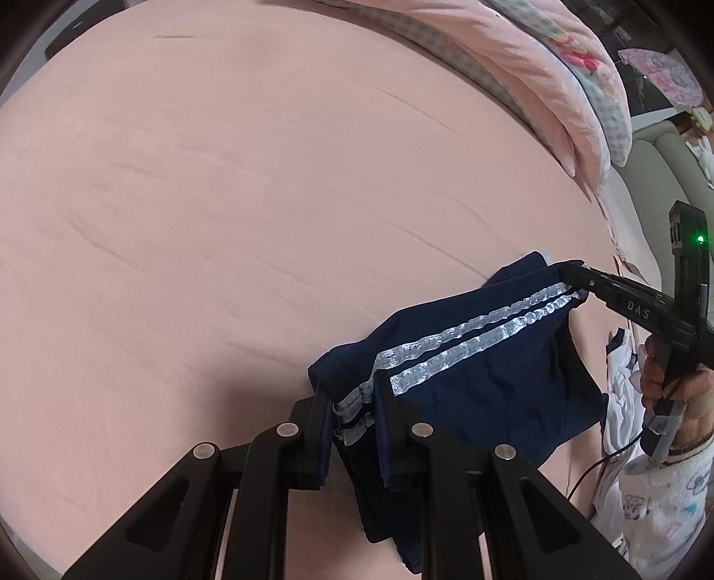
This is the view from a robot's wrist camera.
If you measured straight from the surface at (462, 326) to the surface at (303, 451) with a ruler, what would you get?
Looks like 12.8 centimetres.
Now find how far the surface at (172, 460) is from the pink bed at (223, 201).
The distance is about 16.4 centimetres.
